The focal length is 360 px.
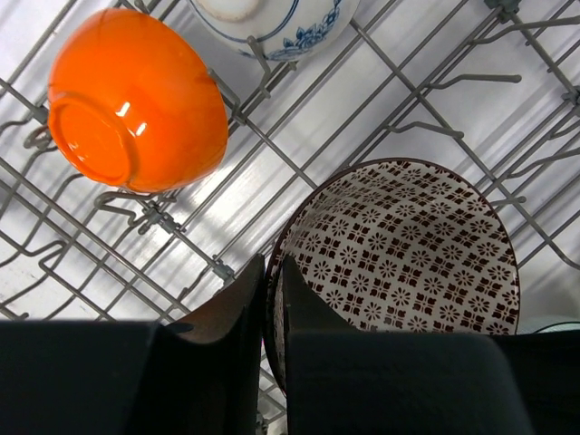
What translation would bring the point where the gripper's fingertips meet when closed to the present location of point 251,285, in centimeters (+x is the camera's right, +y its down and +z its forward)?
(-0.5, 0.2, -4.1)

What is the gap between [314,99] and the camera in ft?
0.959

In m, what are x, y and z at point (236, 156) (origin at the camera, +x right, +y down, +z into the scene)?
(-0.044, -0.054, 0.304)

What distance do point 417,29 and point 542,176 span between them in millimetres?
170

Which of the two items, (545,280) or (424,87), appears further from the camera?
(545,280)

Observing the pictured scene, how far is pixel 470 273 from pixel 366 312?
5.6cm

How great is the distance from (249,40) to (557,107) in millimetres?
269

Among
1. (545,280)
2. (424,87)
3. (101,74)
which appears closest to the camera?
(101,74)

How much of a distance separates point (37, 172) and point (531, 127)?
430 mm

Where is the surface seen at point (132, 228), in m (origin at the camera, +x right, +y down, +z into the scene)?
(-0.130, 0.008, 0.294)

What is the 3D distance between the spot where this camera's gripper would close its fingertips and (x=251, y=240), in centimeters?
18.0

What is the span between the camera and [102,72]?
0.182m

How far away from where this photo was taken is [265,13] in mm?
184

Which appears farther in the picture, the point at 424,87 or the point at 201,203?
the point at 201,203

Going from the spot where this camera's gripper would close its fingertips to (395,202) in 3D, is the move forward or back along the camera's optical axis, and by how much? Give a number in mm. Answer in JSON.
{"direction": "forward", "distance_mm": 24}

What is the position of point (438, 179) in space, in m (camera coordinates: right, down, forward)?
(0.064, -0.017, 0.151)

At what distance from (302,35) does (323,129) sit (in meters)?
0.106

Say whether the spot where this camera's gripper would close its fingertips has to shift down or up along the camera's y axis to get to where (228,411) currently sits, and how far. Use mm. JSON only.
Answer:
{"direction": "down", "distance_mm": 22}

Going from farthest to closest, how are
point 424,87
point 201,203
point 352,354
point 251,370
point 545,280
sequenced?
point 545,280 → point 201,203 → point 424,87 → point 251,370 → point 352,354

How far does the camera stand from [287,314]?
0.085 metres

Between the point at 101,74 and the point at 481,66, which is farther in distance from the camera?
the point at 481,66

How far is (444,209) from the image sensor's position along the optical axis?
169 mm

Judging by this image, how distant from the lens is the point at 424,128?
0.296m

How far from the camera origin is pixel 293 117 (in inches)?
11.63

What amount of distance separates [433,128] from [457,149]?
32 mm

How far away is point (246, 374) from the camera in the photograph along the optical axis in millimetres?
98

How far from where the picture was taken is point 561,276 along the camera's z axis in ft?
1.110
